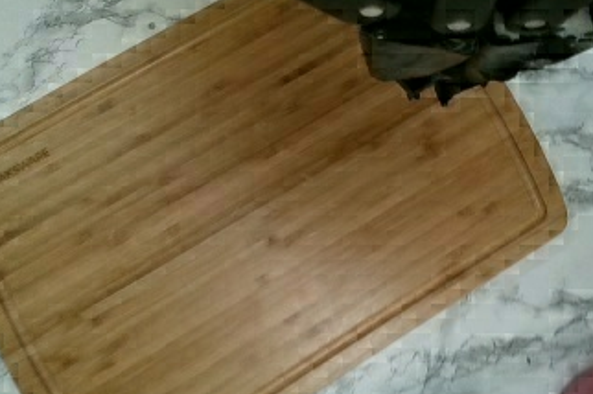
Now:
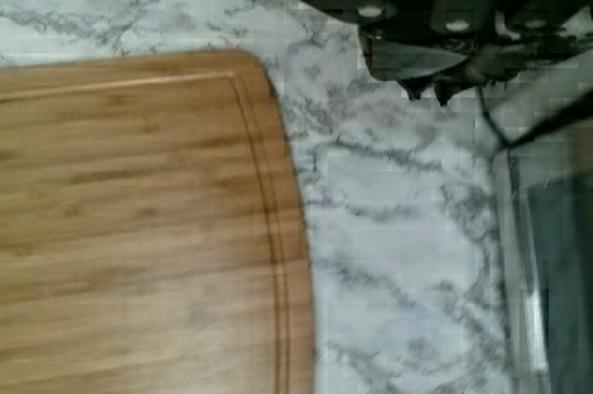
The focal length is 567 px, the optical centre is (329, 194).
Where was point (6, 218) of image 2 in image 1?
[244, 132]
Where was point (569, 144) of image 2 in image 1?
out of view
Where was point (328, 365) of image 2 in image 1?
[547, 148]
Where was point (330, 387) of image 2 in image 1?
[558, 165]
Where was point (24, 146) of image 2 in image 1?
[230, 72]
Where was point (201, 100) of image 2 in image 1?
out of view
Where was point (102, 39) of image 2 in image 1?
out of view
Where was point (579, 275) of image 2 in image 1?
out of view
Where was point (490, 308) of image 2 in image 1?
out of view
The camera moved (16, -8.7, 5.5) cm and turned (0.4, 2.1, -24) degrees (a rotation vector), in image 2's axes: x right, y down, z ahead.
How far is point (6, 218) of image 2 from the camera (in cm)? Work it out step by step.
Match in image 1: (244, 132)
Lens distortion: small
Without the rotation = (244, 132) rotated by (-0.4, -2.1, 24) degrees = (255, 102)
Disparity in x = 255 - 6 = 249 px
Pixels from centre = 255 - 329 = -74 px
Depth = (focal length * move right - pixels from centre * move ahead) / disparity = (567 * 16 - (-74) * 5.5) / 249 = (9072 - (-407)) / 249 = 9479 / 249 = 38.1 cm
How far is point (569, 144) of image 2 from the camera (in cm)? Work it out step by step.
Match in image 1: out of view, so can't triangulate
Depth by eye ≈ 33.5 cm
